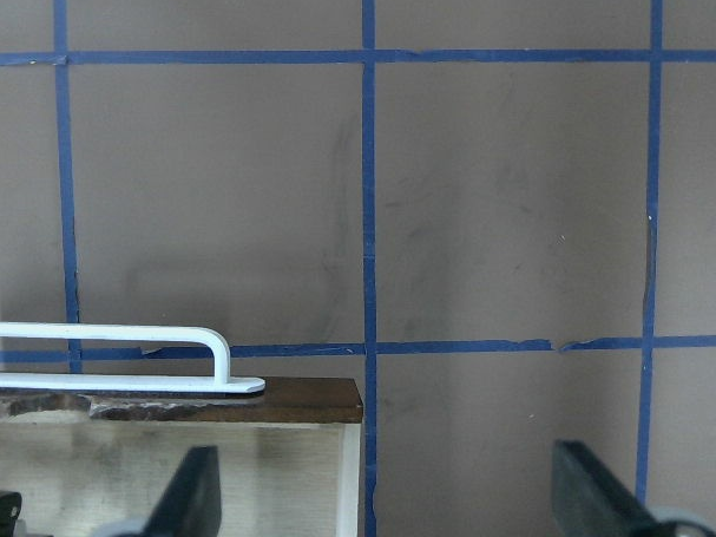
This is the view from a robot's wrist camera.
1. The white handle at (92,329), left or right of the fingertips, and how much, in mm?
154 millimetres left
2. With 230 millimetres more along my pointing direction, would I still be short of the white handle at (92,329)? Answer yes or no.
no
